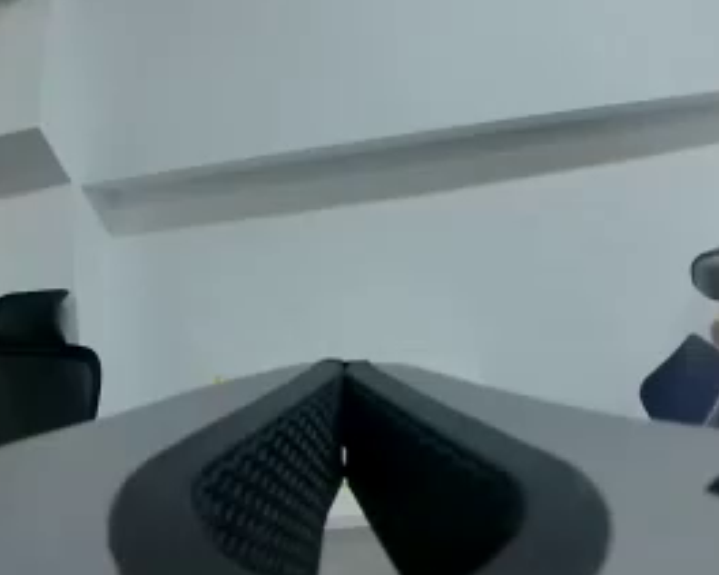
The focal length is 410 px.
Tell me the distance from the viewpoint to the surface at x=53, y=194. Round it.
1.0 meters

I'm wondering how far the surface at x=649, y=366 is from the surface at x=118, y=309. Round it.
1.7 meters

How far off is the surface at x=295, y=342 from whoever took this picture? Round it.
1.2 meters

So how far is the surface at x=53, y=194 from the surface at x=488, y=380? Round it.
1.4 meters

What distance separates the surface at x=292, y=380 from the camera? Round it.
0.1 meters

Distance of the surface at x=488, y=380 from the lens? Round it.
1.3 meters

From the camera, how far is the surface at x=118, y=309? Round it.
1.2 meters

